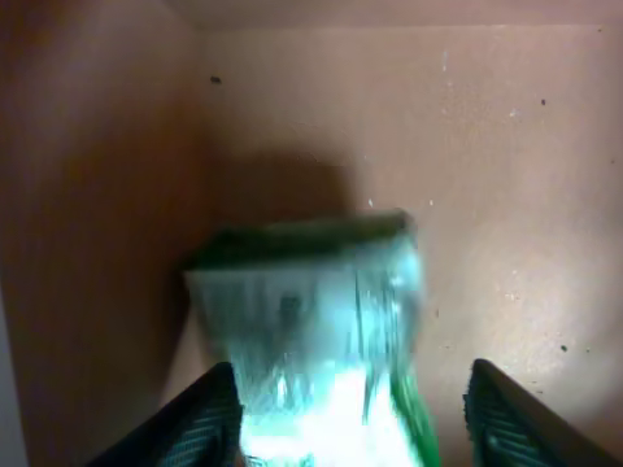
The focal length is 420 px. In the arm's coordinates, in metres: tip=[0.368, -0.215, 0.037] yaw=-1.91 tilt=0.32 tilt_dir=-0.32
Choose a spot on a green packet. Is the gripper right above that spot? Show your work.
Green packet: at (310, 311)
Going straight down, the gripper lands at: (353, 365)
Gap right in the picture ≈ -0.010 m
Gap up in the picture ≈ 0.014 m
Picture right, in the arm's axes = (cos(yaw), sin(yaw)) = (cos(-1.91), sin(-1.91)) = (-0.333, -0.943)
Picture up, in the arm's axes = (-sin(yaw), cos(yaw)) = (0.943, -0.333)
Move = gap right · picture right + gap up · picture up = -0.010 · (-0.333, -0.943) + 0.014 · (0.943, -0.333) = (0.017, 0.005) m
Goal = tip + move = (0.368, -0.215) + (0.017, 0.005) = (0.385, -0.210) m
Length of the move = √(0.017² + 0.005²) = 0.018 m
Lined up (within 0.02 m)? 0.018 < 0.02, so yes
